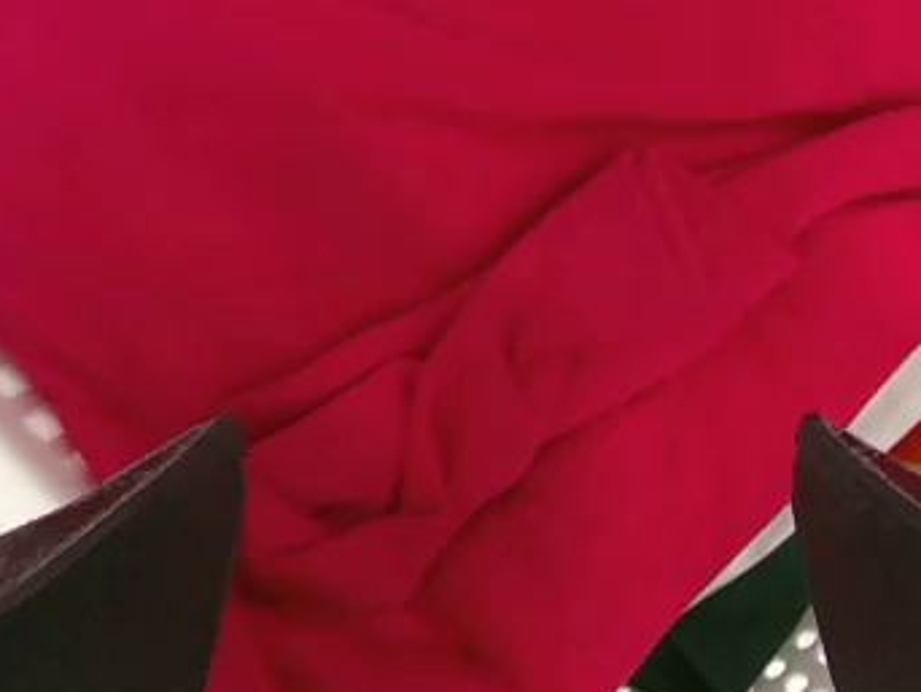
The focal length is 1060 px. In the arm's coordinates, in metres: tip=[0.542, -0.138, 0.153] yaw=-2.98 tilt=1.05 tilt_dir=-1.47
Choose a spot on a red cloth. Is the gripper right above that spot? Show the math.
Red cloth: pixel (459, 103)
Spot straight below the gripper: (482, 463)
Offset right in the picture ≈ -0.006 m
Offset up in the picture ≈ 0.076 m
Picture right, in the arm's axes = (cos(yaw), sin(yaw)) = (cos(-2.98), sin(-2.98)) = (-0.987, -0.161)
Picture up, in the arm's axes = (-sin(yaw), cos(yaw)) = (0.161, -0.987)
Move = offset right · picture right + offset up · picture up = -0.006 · (-0.987, -0.161) + 0.076 · (0.161, -0.987) = (0.018, -0.074) m
Goal = tip + move = (0.542, -0.138) + (0.018, -0.074) = (0.560, -0.212) m
Distance to move = √(0.018² + (-0.074)²) = 0.076 m
Lined up (within 0.02 m)? 0.076 ≥ 0.02, so no
